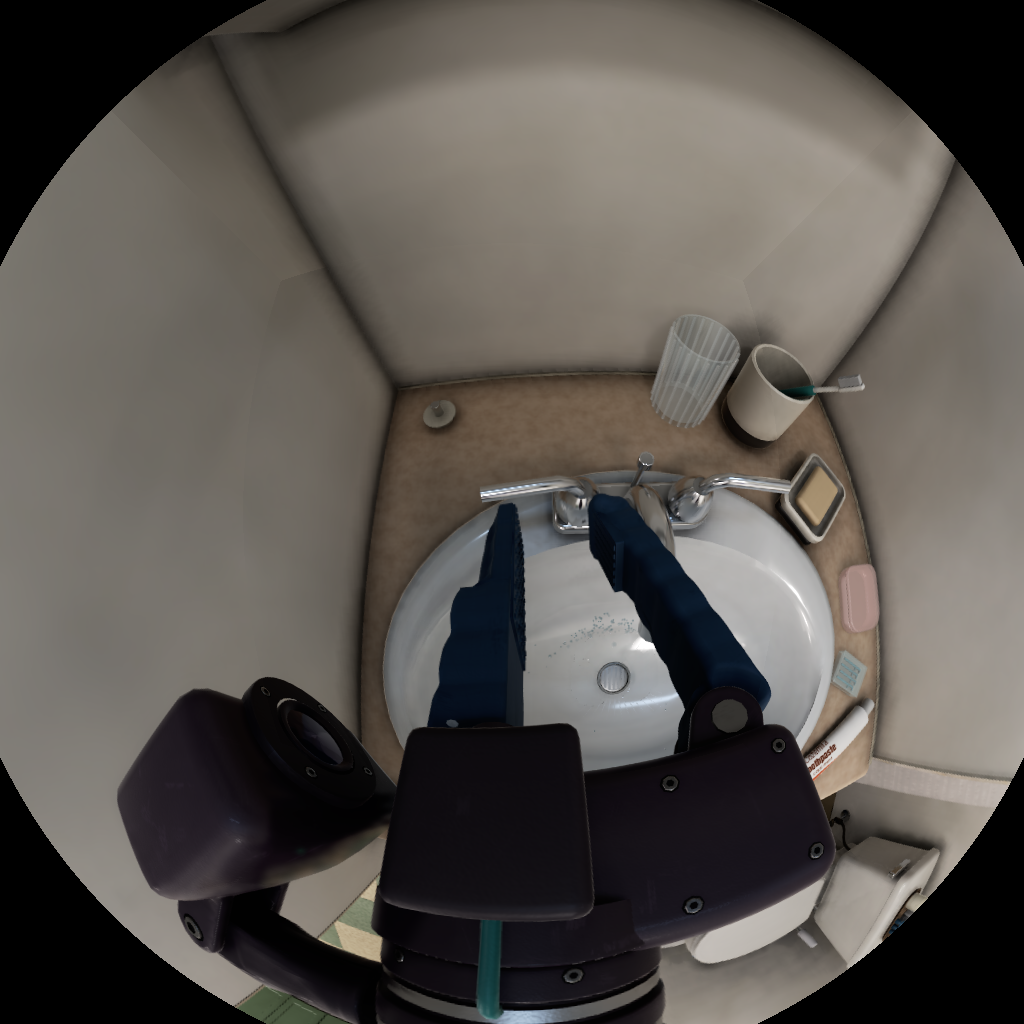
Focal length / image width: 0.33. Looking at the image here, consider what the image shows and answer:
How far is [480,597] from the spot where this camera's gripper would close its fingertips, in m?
0.08

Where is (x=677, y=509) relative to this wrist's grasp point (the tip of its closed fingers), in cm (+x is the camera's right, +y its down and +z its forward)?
(14.8, -1.2, 8.8)

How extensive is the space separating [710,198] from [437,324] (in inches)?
12.19

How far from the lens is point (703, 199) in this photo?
171 millimetres

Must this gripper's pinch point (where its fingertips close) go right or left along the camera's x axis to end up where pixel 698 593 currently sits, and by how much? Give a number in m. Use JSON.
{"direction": "right", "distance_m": 0.062}

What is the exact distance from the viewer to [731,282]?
0.812 ft

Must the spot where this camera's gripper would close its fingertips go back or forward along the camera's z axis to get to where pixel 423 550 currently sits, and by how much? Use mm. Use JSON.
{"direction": "forward", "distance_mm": 149}

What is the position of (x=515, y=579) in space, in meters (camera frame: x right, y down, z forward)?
(0.001, 0.028, 0.141)

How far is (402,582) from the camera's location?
343 mm

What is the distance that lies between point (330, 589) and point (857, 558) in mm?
618

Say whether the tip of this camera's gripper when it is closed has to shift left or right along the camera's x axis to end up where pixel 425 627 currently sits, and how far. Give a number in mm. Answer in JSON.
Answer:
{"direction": "left", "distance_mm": 89}

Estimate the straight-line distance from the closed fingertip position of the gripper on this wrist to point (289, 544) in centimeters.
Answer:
18.6

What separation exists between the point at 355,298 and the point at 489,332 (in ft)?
0.51

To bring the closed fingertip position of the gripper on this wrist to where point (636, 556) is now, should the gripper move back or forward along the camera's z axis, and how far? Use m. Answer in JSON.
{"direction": "back", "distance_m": 0.063}

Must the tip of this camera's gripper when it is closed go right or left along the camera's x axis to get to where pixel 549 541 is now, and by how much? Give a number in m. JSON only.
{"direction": "right", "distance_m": 0.031}

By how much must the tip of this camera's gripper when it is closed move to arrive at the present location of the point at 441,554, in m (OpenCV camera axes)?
(-0.075, 0.032, 0.128)

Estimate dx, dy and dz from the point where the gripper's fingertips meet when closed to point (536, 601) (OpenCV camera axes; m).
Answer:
(0.024, 0.096, 0.190)

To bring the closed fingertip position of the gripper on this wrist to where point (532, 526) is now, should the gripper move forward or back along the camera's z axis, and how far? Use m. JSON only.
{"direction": "forward", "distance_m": 0.131}

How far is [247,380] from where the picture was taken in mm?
179

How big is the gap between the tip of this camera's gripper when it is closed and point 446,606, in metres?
0.16
